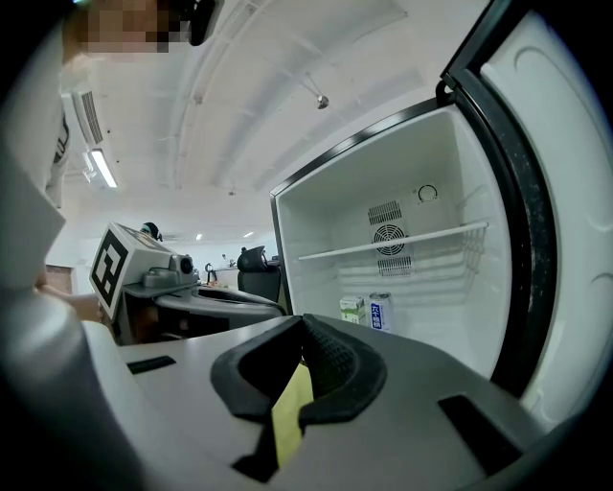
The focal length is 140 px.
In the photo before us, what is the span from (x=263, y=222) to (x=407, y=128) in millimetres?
4516

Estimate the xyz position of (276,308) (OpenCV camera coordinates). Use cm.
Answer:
(-2.4, 5.5, 11.5)

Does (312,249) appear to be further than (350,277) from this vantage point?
No

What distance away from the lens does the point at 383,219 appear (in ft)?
1.190

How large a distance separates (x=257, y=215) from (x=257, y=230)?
589 millimetres

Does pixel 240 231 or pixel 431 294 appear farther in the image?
pixel 240 231

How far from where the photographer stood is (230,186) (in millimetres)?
3441

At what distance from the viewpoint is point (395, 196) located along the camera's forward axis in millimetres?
335

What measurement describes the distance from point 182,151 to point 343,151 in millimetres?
3459

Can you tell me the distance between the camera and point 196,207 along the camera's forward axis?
343.1 cm

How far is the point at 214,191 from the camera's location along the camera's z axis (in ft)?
11.028

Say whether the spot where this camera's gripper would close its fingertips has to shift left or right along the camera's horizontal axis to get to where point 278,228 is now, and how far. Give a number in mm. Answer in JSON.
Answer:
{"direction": "left", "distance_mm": 55}

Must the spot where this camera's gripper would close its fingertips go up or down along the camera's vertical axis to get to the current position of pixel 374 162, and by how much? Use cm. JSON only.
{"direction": "up", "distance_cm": 20.1}

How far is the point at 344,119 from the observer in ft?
7.433

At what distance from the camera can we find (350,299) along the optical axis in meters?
0.333

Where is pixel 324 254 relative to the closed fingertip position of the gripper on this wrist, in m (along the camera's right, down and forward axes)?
(0.049, -0.030, 0.196)

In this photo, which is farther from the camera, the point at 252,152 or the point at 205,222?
the point at 205,222

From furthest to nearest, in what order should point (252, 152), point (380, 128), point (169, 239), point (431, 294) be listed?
1. point (169, 239)
2. point (252, 152)
3. point (431, 294)
4. point (380, 128)

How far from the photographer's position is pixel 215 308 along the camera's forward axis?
0.091 meters

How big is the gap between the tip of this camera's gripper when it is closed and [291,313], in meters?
0.249

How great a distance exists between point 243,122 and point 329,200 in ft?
9.416

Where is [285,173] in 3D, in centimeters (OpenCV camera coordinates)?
(-48.4, -186.5, 359.2)

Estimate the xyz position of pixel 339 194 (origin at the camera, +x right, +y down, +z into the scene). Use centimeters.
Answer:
(9.2, -12.9, 36.2)

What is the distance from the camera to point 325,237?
0.440 meters

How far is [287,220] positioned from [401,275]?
32.8cm

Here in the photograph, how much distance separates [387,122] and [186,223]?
197.62 inches

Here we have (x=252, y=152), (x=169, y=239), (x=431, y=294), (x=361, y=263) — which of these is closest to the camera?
(x=431, y=294)
